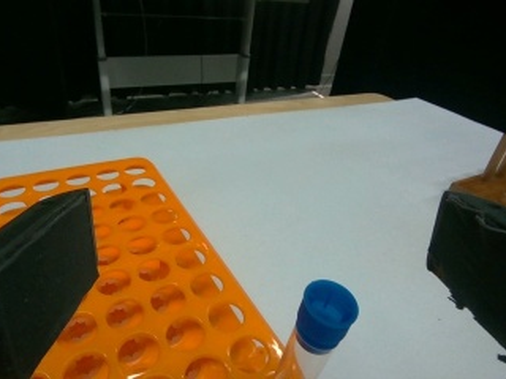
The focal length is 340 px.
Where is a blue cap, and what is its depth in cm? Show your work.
Location: (328, 311)
Edge pixels: (315, 350), (338, 282)
Size in the image = sqrt((338 - 315)**2 + (350 - 282)**2) = 72 px
True size ~ 2.1 cm
Distance from the camera = focal length * true size / size in the image = 340 * 2.1 / 72 = 9.9 cm
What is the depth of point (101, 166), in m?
0.28
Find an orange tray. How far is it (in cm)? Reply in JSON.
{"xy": [166, 321], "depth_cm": 16.9}
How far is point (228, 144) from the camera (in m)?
0.45
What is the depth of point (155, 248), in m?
0.21
